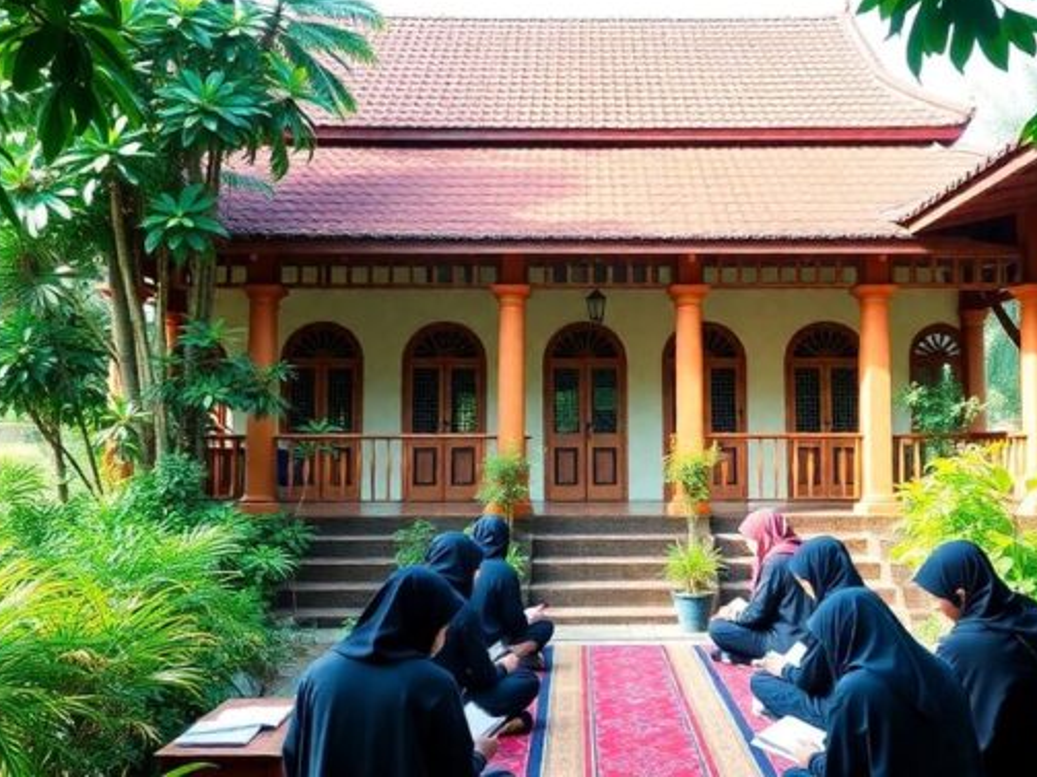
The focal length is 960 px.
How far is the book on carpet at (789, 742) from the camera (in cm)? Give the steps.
Endpoints: (764, 728), (821, 751)
True size ≈ 28.3 cm
Size in pixels = √((821 - 764)² + (751 - 728)²) = 61 px
Depth = focal length · true size / size in pixels = 960 · 28.3 / 61 = 445.4 cm
